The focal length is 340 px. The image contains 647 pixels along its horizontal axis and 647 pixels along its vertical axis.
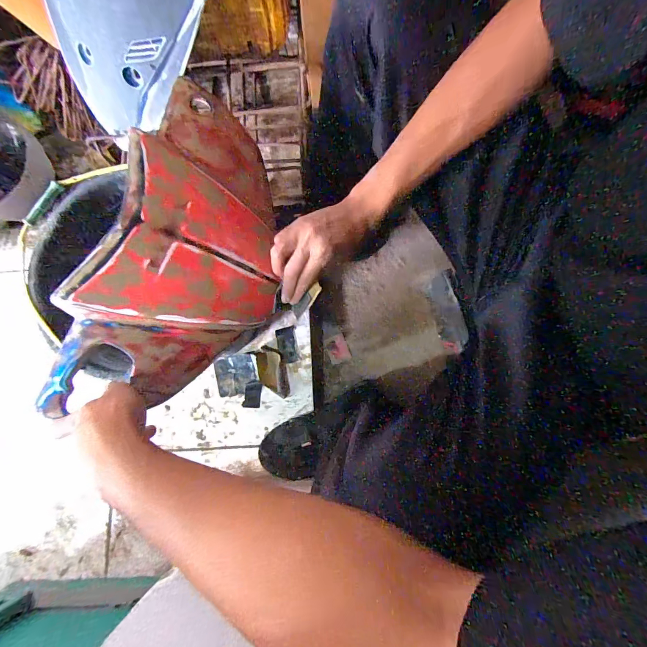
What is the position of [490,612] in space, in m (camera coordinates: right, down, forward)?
(0.086, 0.149, 0.173)

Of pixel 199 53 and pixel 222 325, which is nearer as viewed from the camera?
pixel 222 325

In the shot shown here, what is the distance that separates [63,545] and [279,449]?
0.463 m

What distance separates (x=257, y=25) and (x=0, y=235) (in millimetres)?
734

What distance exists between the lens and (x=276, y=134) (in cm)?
78.2

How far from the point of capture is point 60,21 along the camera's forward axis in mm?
498

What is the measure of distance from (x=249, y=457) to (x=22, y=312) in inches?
23.97

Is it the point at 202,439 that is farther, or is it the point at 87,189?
the point at 202,439

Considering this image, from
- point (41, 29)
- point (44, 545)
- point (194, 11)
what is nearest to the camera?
point (194, 11)

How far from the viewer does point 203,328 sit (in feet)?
1.238

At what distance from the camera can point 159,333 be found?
357 millimetres

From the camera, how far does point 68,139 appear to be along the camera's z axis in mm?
791

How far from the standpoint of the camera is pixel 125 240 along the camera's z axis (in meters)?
0.325

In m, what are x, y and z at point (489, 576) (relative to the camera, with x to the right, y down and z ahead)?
(0.095, 0.145, 0.193)

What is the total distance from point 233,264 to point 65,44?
487mm

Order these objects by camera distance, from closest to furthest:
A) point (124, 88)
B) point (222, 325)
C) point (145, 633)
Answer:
point (145, 633) → point (222, 325) → point (124, 88)

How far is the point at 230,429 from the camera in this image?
68.8cm

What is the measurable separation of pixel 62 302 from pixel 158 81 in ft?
1.340

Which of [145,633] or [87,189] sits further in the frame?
[87,189]

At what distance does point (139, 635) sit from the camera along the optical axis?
244 mm

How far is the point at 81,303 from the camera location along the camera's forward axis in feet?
1.053

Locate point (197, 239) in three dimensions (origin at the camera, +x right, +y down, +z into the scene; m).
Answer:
(-0.133, -0.089, 0.356)

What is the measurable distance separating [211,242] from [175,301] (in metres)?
0.073
